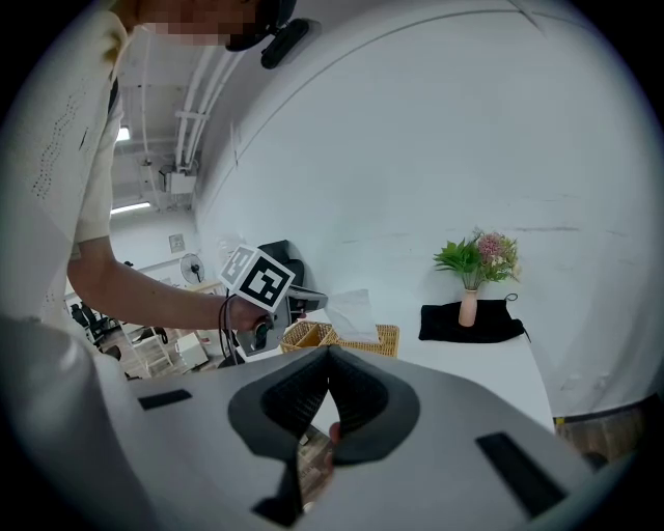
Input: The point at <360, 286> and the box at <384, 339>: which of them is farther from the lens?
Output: the point at <360, 286>
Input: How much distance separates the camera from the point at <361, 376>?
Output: 3.0in
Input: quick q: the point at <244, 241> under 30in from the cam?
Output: no
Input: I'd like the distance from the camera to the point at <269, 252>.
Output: 43.6in
